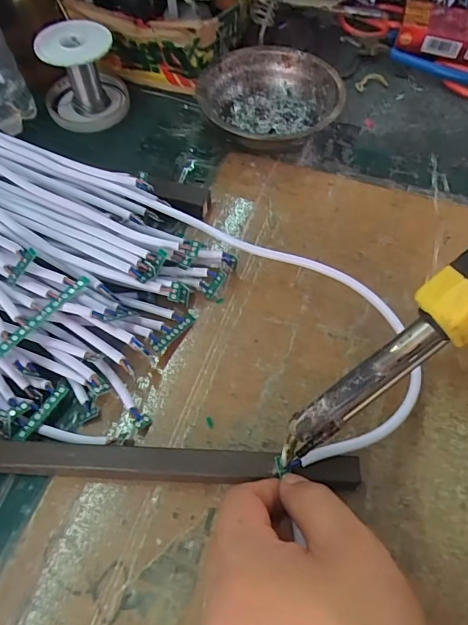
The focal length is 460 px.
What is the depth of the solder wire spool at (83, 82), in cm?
43.1
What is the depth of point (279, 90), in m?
0.402
